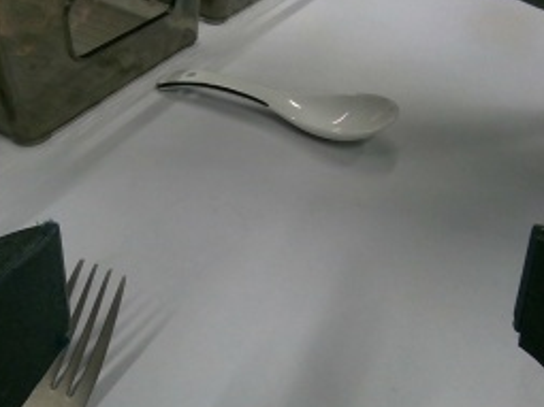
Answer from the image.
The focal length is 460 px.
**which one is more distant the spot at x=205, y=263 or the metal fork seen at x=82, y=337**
The spot at x=205, y=263

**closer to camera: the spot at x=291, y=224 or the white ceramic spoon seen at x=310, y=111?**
The spot at x=291, y=224

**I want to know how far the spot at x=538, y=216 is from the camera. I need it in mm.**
239 mm

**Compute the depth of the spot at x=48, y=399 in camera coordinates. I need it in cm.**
13.8 cm

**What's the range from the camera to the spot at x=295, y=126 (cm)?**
26.1 cm

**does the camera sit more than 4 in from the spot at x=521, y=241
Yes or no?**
Yes

